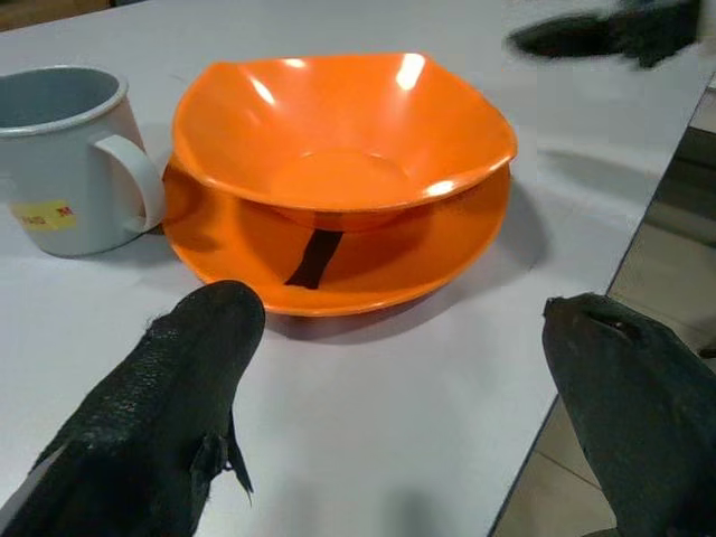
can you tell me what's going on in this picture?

a bowl sits on a matching plate beside a mug on a pale table, with dark gripper fingers reaching in from the bottom.

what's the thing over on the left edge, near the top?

a mug

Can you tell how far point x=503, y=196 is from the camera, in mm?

278 mm.

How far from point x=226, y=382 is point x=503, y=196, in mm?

238 mm.

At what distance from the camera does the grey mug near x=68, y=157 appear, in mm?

223 mm.

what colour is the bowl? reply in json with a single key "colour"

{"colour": "orange"}

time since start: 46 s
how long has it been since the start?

46 seconds

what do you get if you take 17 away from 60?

60 minus 17 is 43.

